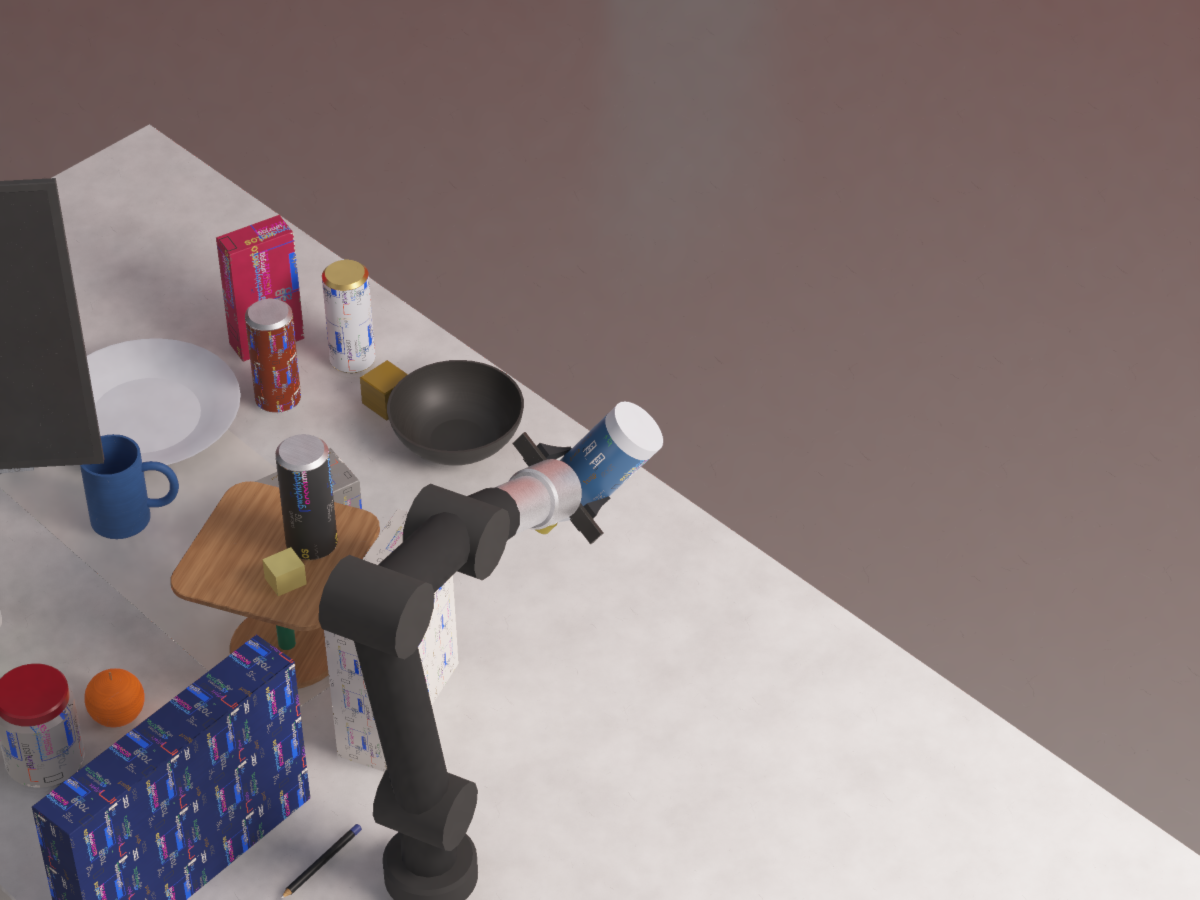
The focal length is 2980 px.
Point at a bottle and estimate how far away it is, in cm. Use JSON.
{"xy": [612, 452], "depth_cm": 291.4}
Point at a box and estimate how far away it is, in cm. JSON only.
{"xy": [258, 275], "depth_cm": 339.6}
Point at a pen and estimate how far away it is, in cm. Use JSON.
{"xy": [322, 860], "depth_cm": 292.2}
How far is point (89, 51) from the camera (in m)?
5.094
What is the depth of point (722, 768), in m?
3.012
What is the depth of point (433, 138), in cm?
490.9
